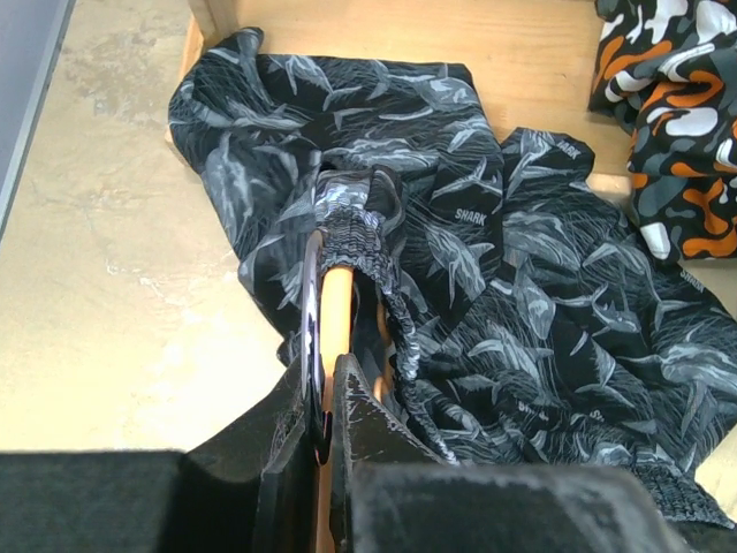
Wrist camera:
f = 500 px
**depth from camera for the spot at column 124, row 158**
46.1 centimeters

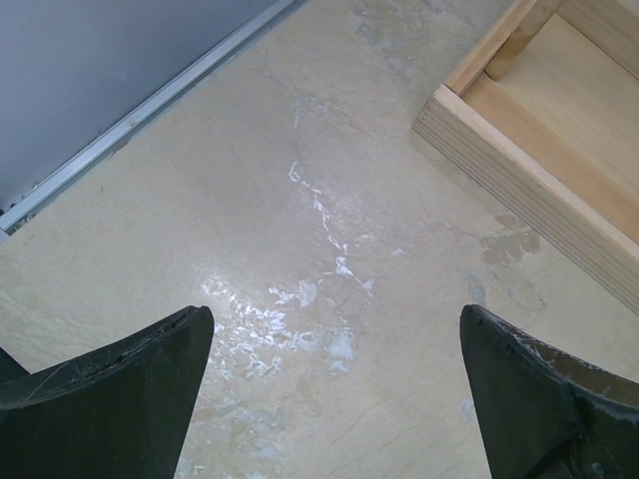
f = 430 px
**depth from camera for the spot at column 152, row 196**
33.9 centimeters

